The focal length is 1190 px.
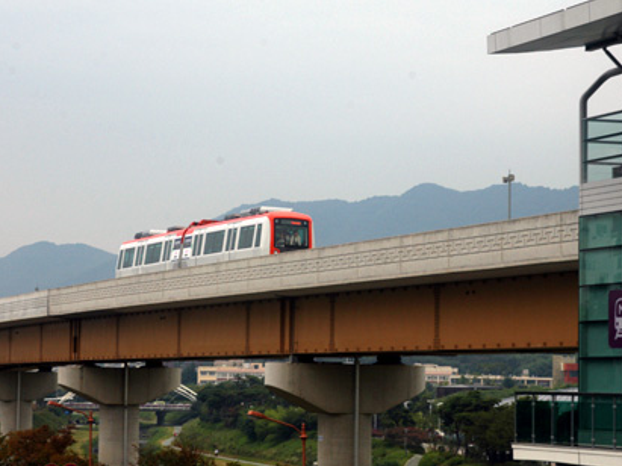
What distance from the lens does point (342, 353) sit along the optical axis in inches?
1733

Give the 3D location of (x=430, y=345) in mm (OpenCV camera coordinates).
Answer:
(3930, 3709, 39178)

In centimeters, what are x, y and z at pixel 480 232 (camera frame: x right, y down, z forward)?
(489, -2, 3438)

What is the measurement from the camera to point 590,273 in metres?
29.0

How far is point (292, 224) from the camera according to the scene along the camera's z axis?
194 feet

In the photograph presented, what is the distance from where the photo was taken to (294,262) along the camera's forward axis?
42.8 m

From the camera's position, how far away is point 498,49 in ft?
102

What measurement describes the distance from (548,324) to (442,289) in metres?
5.08

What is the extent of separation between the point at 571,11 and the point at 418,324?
13953 mm

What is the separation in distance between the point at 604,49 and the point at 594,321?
6.79 meters

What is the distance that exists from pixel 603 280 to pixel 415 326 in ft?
38.7

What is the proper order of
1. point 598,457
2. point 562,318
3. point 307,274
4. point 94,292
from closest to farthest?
point 598,457 < point 562,318 < point 307,274 < point 94,292

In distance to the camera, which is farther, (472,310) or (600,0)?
(472,310)

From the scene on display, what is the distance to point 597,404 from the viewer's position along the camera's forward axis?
27740 mm

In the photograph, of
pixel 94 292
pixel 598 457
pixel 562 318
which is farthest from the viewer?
pixel 94 292

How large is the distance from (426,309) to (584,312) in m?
10.6

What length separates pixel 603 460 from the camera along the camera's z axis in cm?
2704

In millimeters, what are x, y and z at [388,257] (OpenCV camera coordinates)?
(2484, 805, 38322)

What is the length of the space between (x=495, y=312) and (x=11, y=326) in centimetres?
4566

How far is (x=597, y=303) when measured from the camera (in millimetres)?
28801

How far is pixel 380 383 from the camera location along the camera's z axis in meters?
48.2

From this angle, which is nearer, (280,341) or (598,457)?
(598,457)

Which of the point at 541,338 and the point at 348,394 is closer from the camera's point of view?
the point at 541,338
